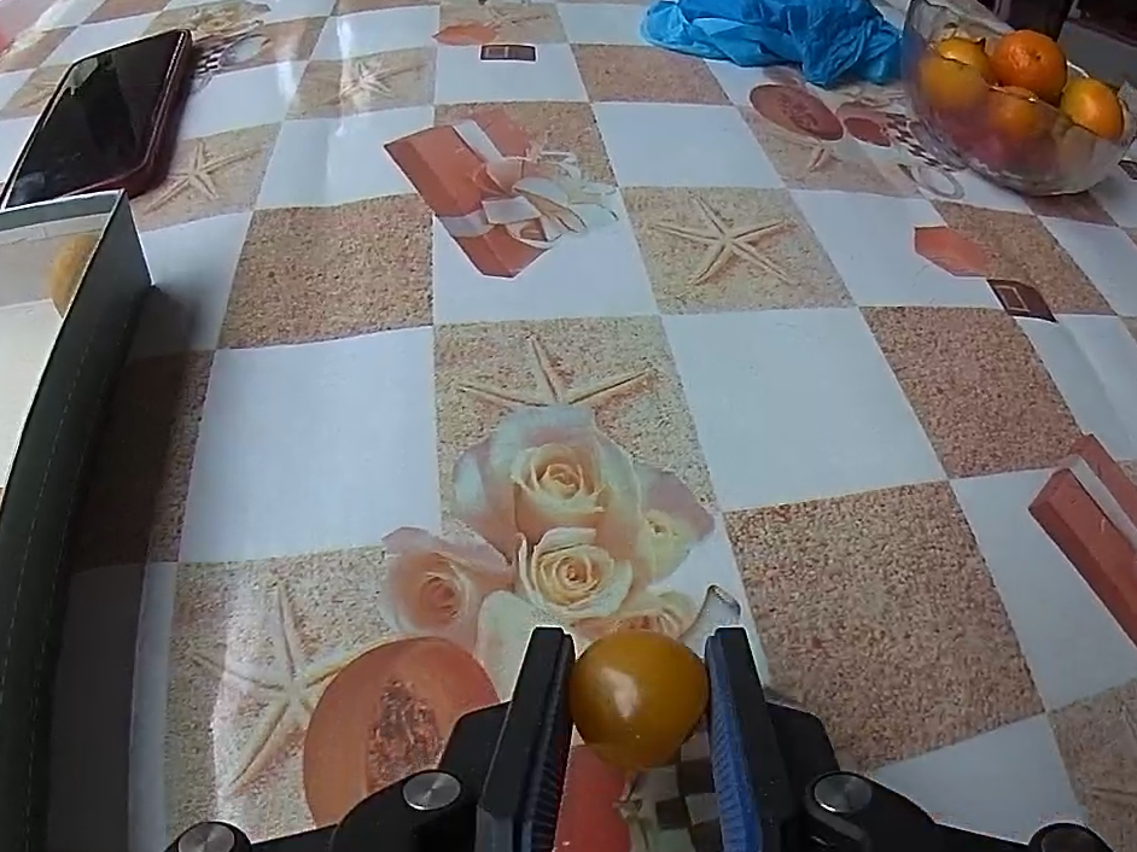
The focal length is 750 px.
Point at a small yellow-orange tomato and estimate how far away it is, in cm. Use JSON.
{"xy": [639, 698], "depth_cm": 10.9}
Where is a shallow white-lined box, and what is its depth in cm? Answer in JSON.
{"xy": [28, 505], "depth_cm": 11.5}
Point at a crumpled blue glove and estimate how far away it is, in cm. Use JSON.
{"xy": [773, 21], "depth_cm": 31.7}
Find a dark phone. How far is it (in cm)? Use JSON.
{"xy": [103, 116], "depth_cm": 23.9}
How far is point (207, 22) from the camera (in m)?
0.324
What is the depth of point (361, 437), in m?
0.171
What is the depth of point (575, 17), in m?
0.345
